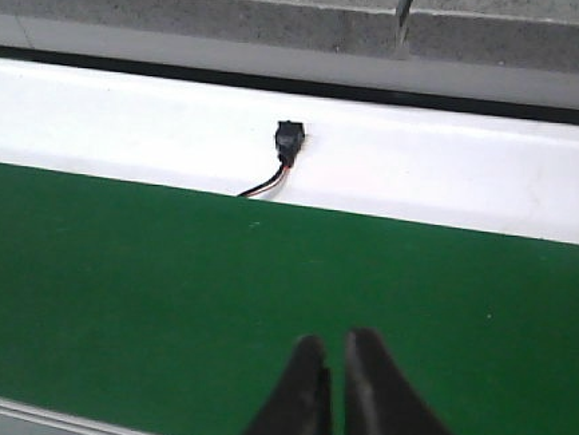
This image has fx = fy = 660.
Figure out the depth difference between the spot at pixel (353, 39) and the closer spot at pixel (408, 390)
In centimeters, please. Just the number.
39.6
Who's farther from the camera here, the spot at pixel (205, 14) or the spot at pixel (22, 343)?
spot at pixel (205, 14)
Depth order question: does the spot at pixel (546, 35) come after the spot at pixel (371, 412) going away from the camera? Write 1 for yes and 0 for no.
1
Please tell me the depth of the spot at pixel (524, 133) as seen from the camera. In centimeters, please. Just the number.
49.8
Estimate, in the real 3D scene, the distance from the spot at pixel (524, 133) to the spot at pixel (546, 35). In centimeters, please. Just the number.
8.5
